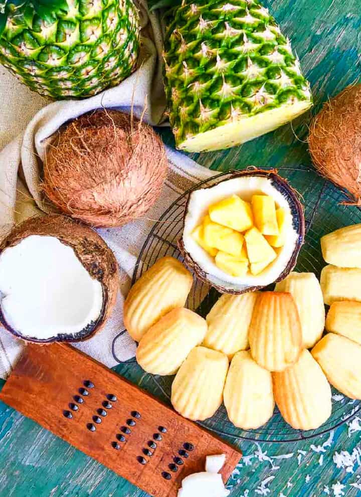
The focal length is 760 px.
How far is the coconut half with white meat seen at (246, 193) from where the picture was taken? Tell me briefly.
Somewhere near 673 mm.
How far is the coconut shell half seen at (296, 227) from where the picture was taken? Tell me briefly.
Somewhere near 661 mm.
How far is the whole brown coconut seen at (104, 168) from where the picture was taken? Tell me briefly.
Somewhere near 655 mm.
